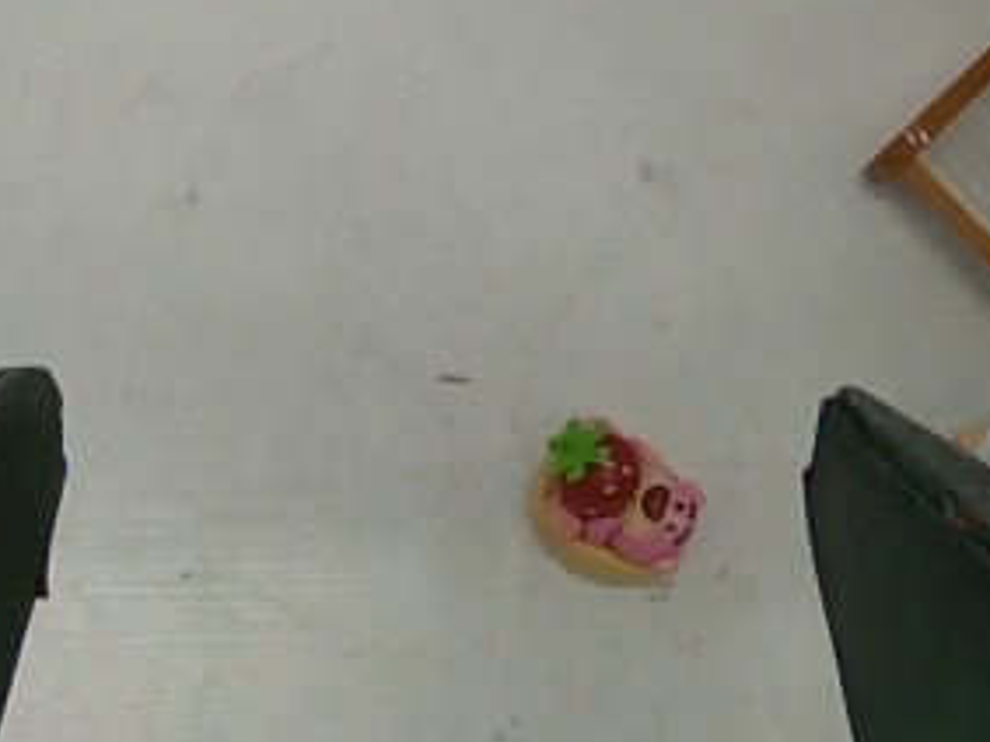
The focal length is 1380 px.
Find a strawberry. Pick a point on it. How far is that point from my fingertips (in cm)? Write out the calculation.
Where the fingertips would meet: at (429, 412), depth ~ 14.9 cm
Strawberry: at (596, 463), depth ~ 47.8 cm
Ahead = object depth - fingertip depth = 47.8 - 14.9 = 32.9 cm
Right of the fingertips ~ 4.7 cm
Down from the fingertips ~ 5.6 cm
Distance = sqrt(ahead**2 + right**2 + down**2) = sqrt(32.9**2 + 4.7**2 + 5.6**2) = 33.7 cm
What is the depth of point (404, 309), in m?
0.54
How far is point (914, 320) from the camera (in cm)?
58.8
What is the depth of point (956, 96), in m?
0.59
